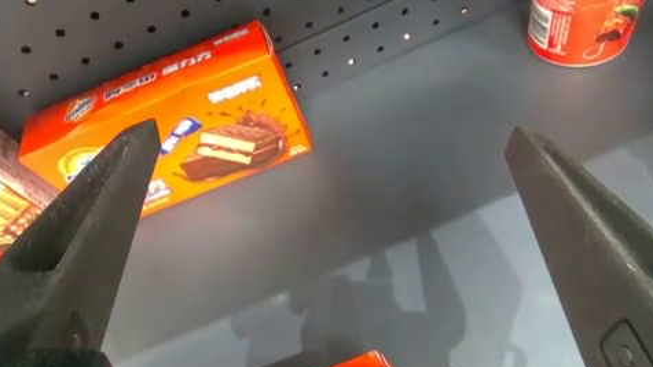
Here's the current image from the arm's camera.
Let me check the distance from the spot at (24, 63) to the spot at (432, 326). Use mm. 286mm
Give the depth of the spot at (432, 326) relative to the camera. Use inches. 10.1in
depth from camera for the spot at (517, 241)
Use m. 0.273m
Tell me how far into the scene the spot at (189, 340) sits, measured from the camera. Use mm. 281mm
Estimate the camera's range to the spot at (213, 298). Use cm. 29.3cm
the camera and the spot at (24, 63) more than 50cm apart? nope
